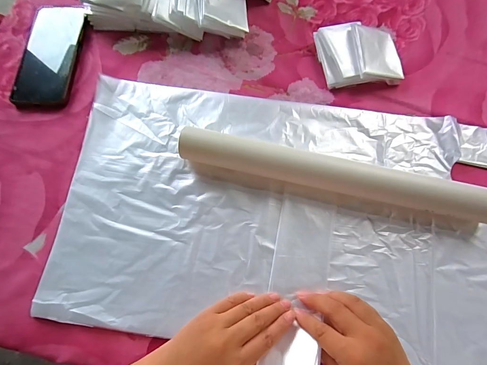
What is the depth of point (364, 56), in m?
0.356
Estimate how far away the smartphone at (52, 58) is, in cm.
37.9
